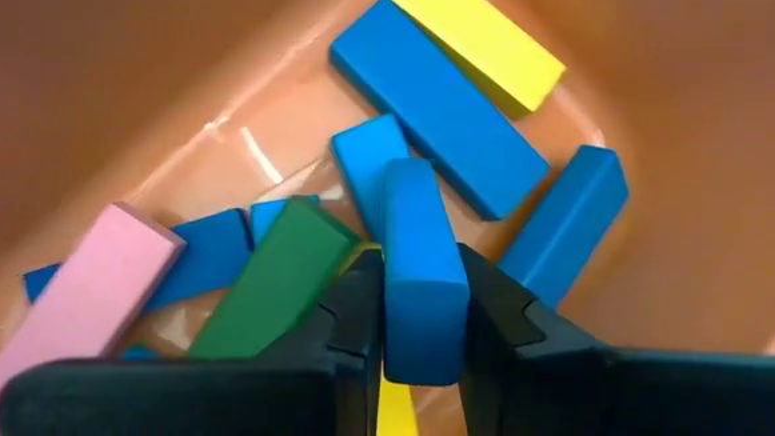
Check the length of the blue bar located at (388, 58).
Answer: It comes to about 8.9 centimetres.
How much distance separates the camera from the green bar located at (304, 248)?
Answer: Looks like 13.5 centimetres.
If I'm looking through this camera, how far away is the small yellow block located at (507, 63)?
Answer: Roughly 16.3 centimetres.
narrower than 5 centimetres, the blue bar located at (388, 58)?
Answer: yes
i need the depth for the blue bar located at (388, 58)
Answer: Looks like 15.7 centimetres.
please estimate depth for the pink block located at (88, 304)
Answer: Estimated at 12.3 centimetres.
